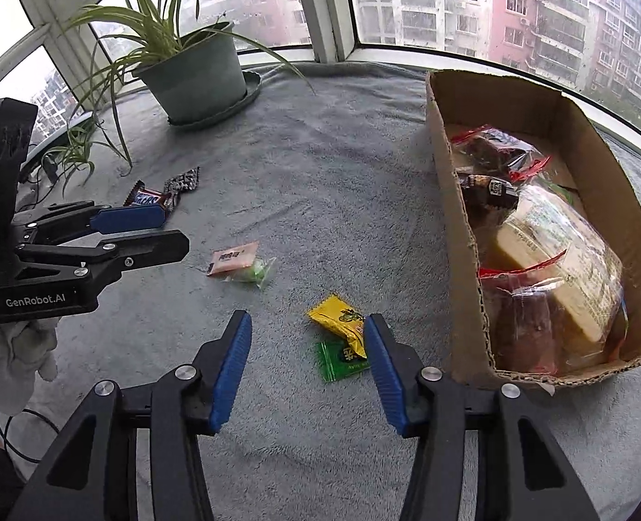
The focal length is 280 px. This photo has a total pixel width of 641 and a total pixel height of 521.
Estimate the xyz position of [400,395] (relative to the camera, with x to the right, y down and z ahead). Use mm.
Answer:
(23, 38, 71)

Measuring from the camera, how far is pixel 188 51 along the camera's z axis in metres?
0.226

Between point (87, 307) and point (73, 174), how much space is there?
0.511 m

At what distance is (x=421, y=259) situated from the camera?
18.6 centimetres

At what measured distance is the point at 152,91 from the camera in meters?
0.273

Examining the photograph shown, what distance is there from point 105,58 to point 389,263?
905 millimetres

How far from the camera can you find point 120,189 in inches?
11.90

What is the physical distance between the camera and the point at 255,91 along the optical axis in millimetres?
327

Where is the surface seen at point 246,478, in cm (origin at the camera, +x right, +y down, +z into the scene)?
(-4.3, 13.6, 13.2)

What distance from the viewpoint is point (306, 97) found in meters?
0.315

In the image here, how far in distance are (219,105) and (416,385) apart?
37.1 cm

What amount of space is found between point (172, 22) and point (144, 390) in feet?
1.306

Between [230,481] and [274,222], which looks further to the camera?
[274,222]

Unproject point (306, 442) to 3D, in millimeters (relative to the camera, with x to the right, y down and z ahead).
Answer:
(-7, 107, 140)

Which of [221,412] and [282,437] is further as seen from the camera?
[282,437]

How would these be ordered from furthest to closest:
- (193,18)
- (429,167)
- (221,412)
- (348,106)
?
(193,18)
(348,106)
(429,167)
(221,412)

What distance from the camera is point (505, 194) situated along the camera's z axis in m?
0.138

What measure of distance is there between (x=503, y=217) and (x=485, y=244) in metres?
0.020

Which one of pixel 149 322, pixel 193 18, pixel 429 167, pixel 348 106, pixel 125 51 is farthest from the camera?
pixel 125 51

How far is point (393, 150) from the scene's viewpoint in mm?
242

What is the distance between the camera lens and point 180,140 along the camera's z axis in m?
0.324

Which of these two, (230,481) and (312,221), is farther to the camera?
(312,221)

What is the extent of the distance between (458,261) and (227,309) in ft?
0.506
